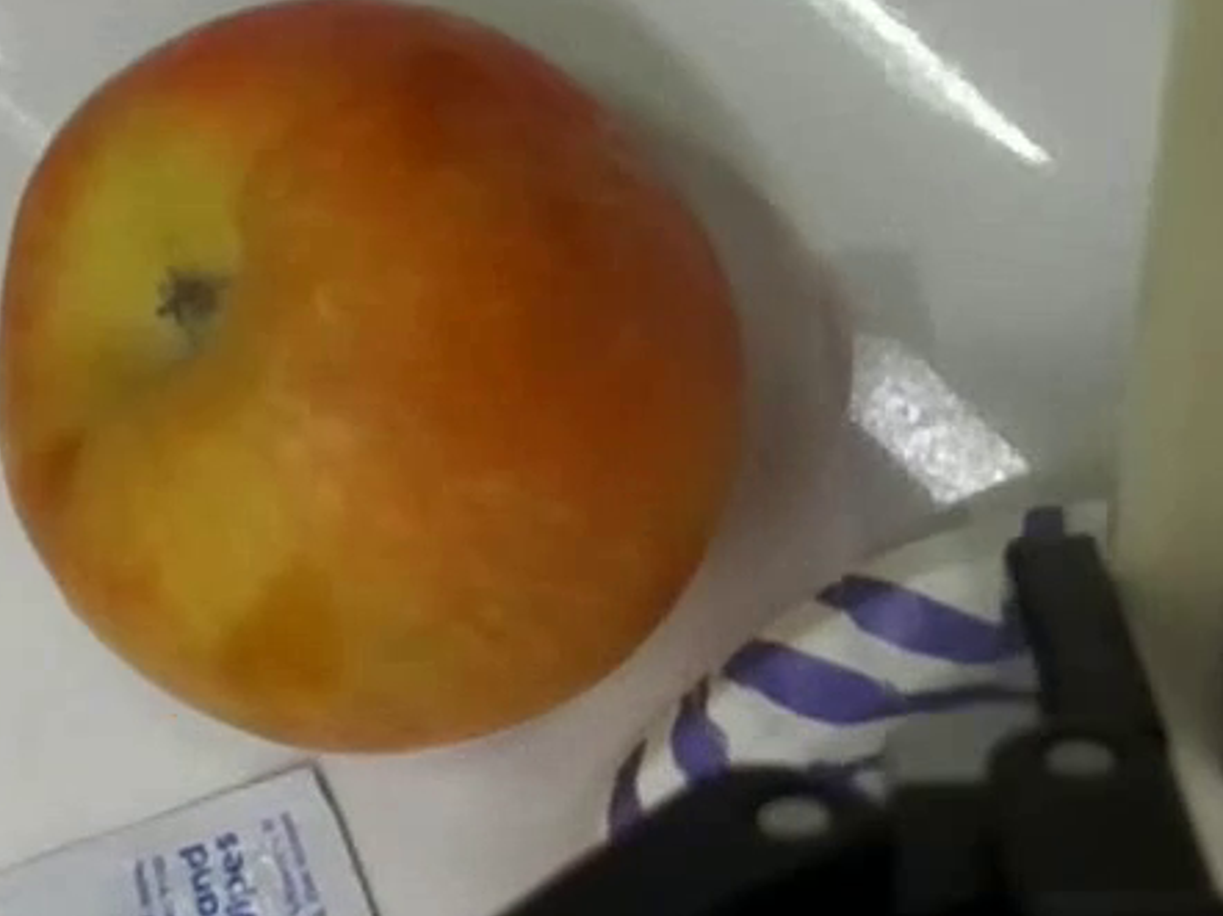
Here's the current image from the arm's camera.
Please work out how wide the red-yellow apple near (372, 374) is. Report lengths in inches. No need to be exact. Answer in a sentence.
Answer: A grasp on the red-yellow apple near (372, 374) requires a jaw opening of about 3 inches.
Give me the range from the camera to the red-yellow apple near (372, 374). Report lengths in inches. No need to be exact. Answer in a sentence.
Answer: The distance between the camera and the red-yellow apple near (372, 374) comes out to 7 inches.
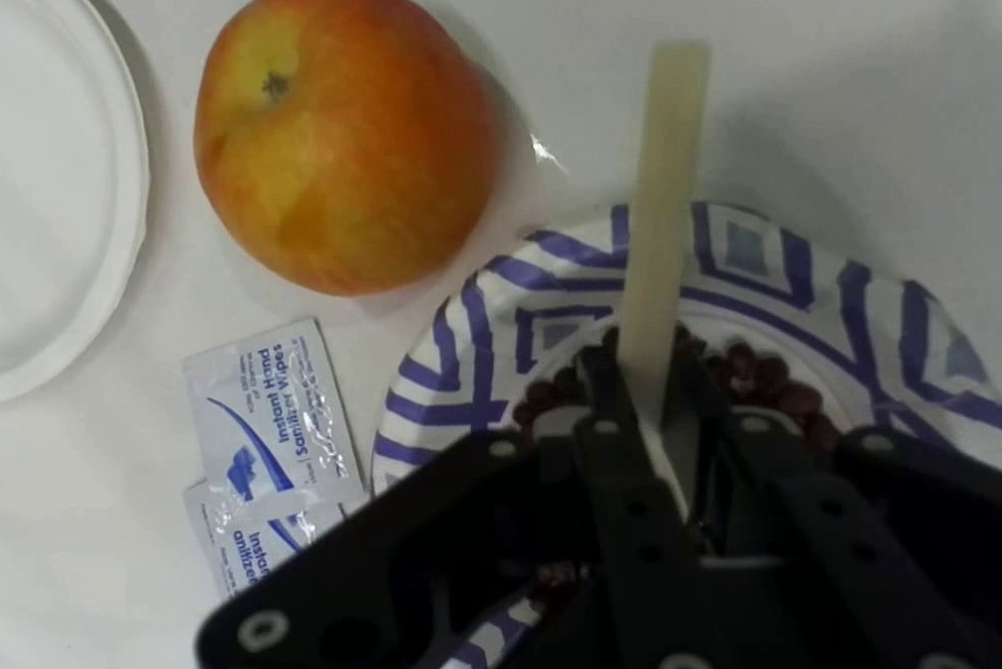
Give me the range from the camera to the red-yellow apple near (348, 137). Report lengths in inches. No need to be exact. Answer in a sentence.
Answer: The distance between the camera and the red-yellow apple near (348, 137) comes out to 6 inches.
